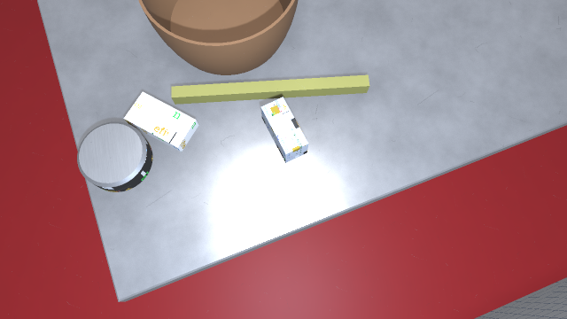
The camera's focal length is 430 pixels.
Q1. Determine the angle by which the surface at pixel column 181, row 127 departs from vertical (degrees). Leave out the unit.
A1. 90

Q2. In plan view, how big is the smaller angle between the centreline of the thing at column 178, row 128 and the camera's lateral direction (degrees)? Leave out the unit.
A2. 29

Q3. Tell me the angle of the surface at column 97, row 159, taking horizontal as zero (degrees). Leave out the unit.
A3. 0

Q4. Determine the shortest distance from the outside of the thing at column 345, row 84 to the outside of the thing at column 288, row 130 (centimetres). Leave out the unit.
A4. 1.6

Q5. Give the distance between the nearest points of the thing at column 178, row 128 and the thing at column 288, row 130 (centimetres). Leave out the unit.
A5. 8.5

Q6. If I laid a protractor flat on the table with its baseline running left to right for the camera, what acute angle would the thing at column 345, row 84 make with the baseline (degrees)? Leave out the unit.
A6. 4

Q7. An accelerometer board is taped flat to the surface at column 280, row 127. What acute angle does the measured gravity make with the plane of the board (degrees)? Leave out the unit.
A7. 90

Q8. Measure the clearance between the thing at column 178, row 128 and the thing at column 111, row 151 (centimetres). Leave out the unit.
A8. 0.5

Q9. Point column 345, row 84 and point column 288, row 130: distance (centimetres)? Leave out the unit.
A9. 10.7

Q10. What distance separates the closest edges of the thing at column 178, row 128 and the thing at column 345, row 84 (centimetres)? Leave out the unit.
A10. 1.1

